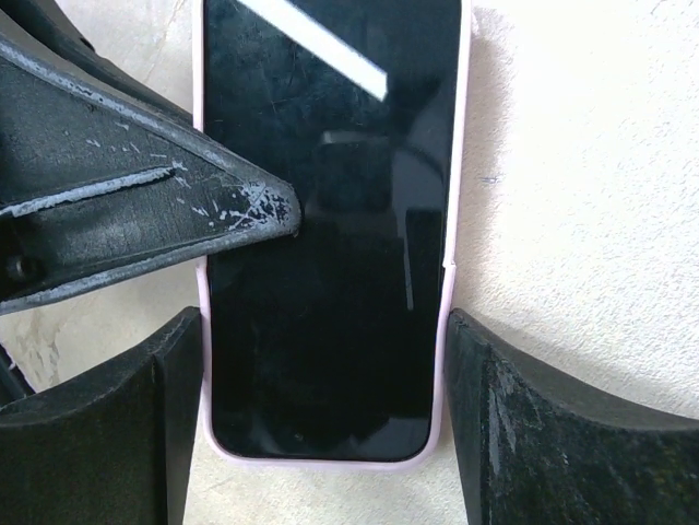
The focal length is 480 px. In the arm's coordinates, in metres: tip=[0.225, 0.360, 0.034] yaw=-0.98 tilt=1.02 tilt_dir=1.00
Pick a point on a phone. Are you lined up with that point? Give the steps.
Phone: pixel (330, 275)
Spot straight below the gripper: (327, 318)
Error right in the picture ~ 0.006 m
Error up in the picture ~ 0.014 m
Picture right, in the arm's axes = (cos(yaw), sin(yaw)) = (cos(-0.98), sin(-0.98)) = (0.557, -0.830)
Picture up, in the arm's axes = (-sin(yaw), cos(yaw)) = (0.830, 0.557)
Move = error right * picture right + error up * picture up = 0.006 * (0.557, -0.830) + 0.014 * (0.830, 0.557) = (0.015, 0.003) m
Goal = tip + move = (0.225, 0.360) + (0.015, 0.003) = (0.240, 0.363) m
Length of the move = sqrt(0.015**2 + 0.003**2) = 0.015 m
Lined up (within 0.02 m)? 0.015 < 0.02, so yes
